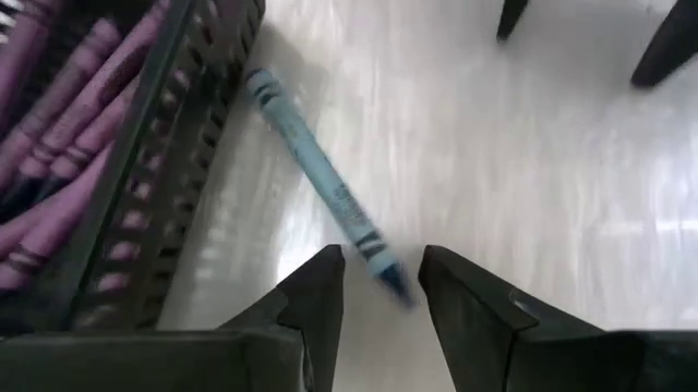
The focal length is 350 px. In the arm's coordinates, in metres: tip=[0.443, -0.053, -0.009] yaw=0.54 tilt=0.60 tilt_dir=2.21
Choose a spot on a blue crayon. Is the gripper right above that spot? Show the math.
Blue crayon: pixel (340, 207)
Spot straight below the gripper: (384, 260)
Offset right in the image: about -0.013 m
Offset up in the image: about 0.015 m
Image right, in the arm's axes = (cos(yaw), sin(yaw)) = (cos(0.54), sin(0.54)) = (0.858, 0.514)
Image up, in the arm's axes = (-sin(yaw), cos(yaw)) = (-0.514, 0.858)
Move = offset right * image right + offset up * image up = -0.013 * (0.858, 0.514) + 0.015 * (-0.514, 0.858) = (-0.019, 0.006) m
Target = tip + move = (0.443, -0.053) + (-0.019, 0.006) = (0.424, -0.047) m
Length of the move = sqrt((-0.019)^2 + 0.006^2) = 0.01992 m
Lined up (within 0.02 m)? 0.01992 < 0.02, so yes
